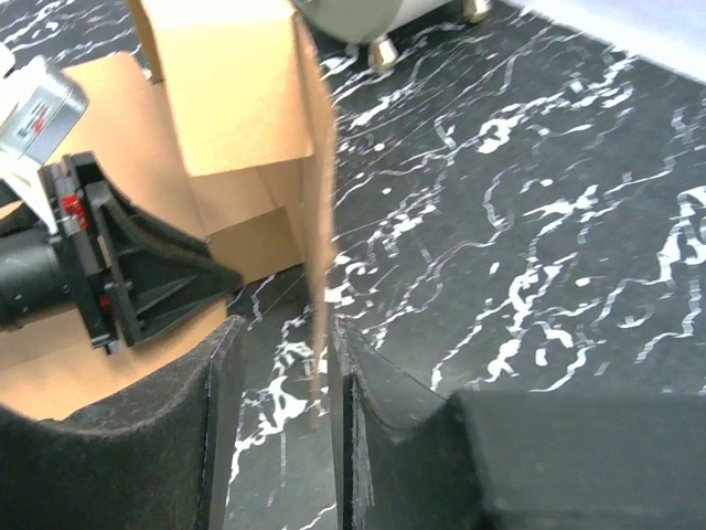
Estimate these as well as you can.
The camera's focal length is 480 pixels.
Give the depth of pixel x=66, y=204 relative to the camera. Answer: Approximately 22.9 cm.
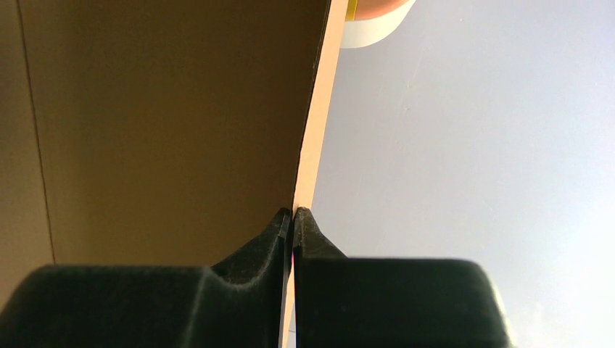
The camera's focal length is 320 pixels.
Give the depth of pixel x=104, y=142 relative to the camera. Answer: Approximately 19.3 cm.
